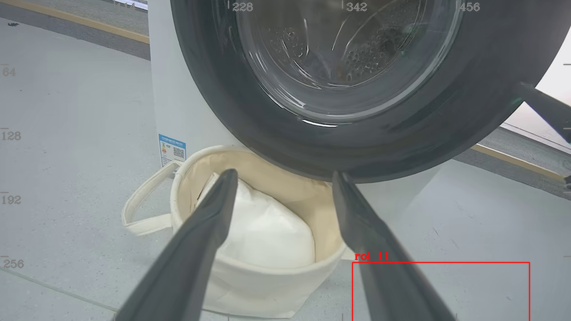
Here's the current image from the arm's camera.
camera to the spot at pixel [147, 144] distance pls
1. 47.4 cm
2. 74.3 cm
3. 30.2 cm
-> 2
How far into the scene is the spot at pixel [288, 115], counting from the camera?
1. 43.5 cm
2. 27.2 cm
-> 1
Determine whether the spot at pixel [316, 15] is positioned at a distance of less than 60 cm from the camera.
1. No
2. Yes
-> 2
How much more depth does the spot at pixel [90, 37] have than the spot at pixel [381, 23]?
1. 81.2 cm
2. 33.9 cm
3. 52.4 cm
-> 1
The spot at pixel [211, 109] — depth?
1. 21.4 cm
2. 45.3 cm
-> 2
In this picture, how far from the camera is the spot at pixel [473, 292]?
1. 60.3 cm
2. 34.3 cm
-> 1
